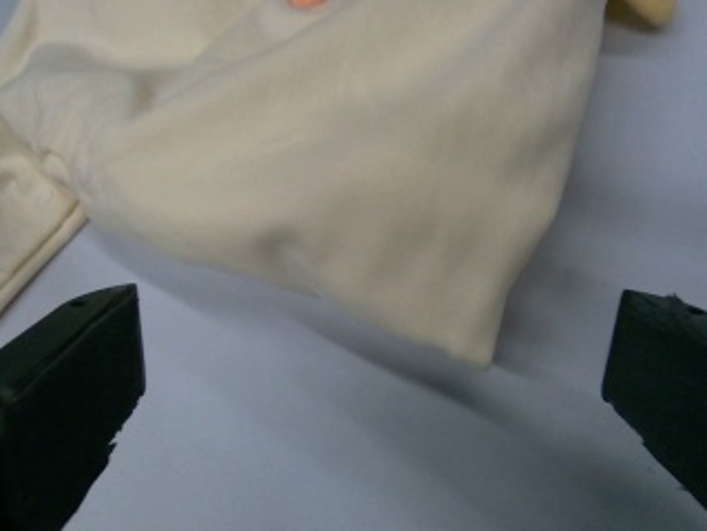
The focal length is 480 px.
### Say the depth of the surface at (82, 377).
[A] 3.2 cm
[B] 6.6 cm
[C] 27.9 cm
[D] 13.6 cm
B

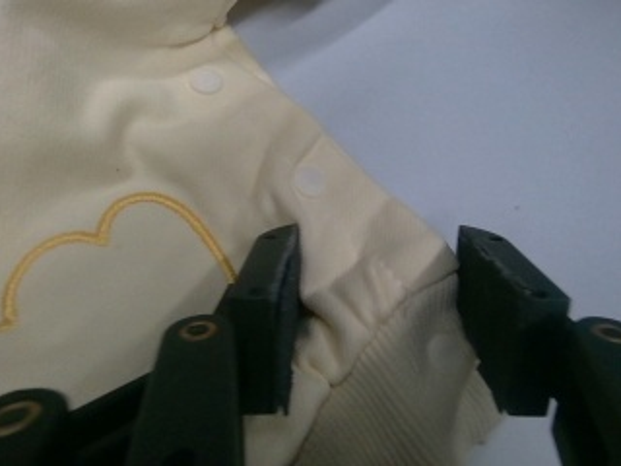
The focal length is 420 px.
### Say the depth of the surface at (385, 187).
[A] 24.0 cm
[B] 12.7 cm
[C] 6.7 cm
B

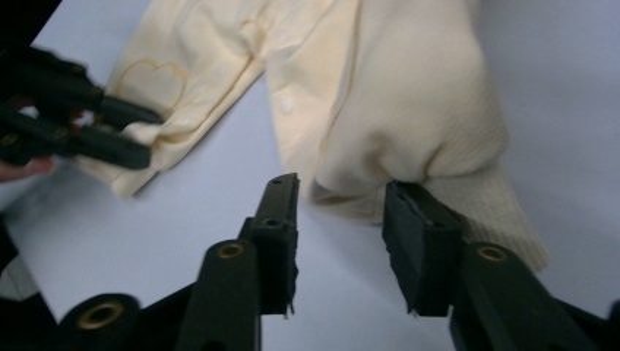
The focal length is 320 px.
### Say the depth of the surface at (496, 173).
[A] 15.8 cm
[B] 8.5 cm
B

